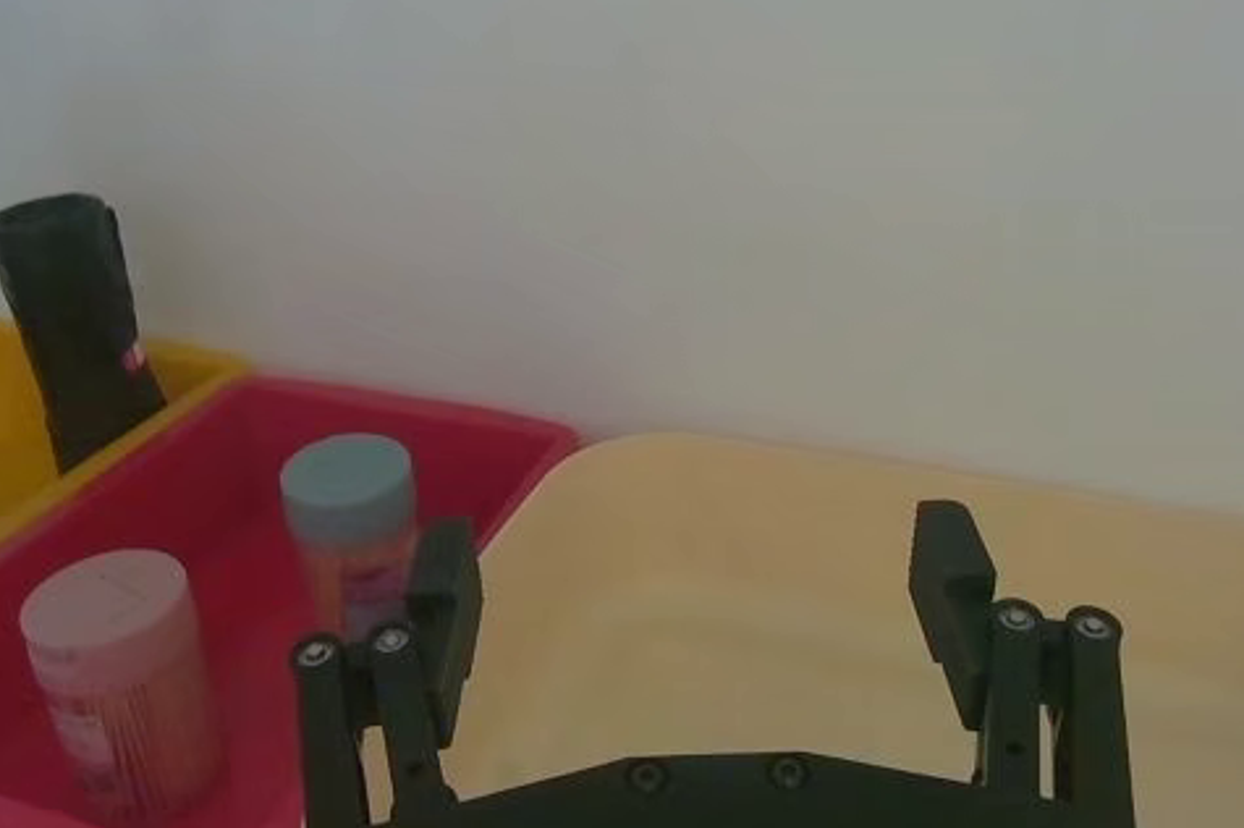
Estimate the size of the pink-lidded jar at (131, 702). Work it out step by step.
True size ≈ 9.0 cm
Endpoints: (91, 560), (164, 817)
Apparent size = √((164 − 91)² + (817 − 560)²) = 267 px
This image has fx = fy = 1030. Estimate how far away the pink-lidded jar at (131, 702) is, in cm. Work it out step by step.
Depth = focal length × true size ÷ apparent size = 1030 × 9.0 ÷ 267 = 34.7 cm
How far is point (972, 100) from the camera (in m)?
0.350
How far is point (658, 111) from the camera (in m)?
0.394
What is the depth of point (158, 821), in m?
0.345
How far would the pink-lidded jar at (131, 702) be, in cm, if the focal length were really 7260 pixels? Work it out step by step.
Depth = focal length × true size ÷ apparent size = 7260 × 9.0 ÷ 267 = 244.7 cm
